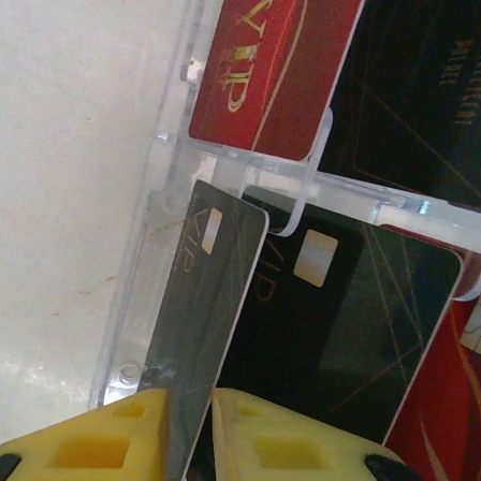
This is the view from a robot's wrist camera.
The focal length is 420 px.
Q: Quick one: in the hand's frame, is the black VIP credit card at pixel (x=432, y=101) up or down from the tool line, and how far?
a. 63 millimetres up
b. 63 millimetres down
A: a.
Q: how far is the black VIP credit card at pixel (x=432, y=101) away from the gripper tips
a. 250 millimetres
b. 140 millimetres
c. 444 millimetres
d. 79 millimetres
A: d.
